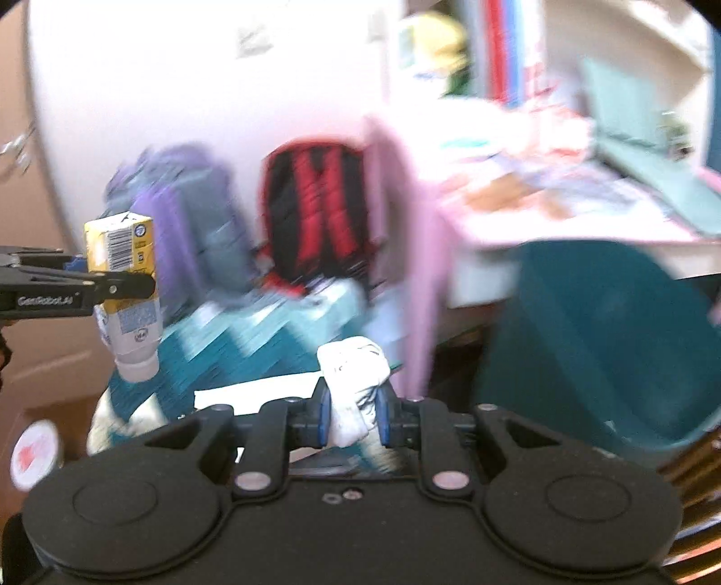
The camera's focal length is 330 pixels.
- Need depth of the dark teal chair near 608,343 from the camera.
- 33.9 centimeters
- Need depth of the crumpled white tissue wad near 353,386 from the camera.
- 12.1 centimeters
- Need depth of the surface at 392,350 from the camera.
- 80.9 centimeters
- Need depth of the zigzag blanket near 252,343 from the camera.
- 71.9 centimeters
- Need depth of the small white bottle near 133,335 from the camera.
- 20.8 centimeters
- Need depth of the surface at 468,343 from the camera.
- 85.8 centimeters
